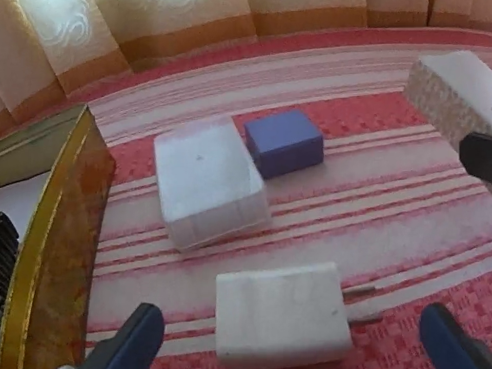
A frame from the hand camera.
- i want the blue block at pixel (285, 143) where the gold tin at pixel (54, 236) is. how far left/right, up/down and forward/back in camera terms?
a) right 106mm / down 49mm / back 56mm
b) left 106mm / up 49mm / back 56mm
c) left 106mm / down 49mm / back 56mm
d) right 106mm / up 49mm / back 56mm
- c) left 106mm / down 49mm / back 56mm
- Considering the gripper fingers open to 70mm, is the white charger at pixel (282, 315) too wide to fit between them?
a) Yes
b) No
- b) No
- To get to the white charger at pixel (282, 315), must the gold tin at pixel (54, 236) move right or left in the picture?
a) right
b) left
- a) right
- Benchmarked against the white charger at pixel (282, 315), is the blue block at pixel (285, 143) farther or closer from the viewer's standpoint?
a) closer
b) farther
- b) farther
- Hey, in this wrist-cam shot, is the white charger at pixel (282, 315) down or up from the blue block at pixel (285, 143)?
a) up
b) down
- b) down
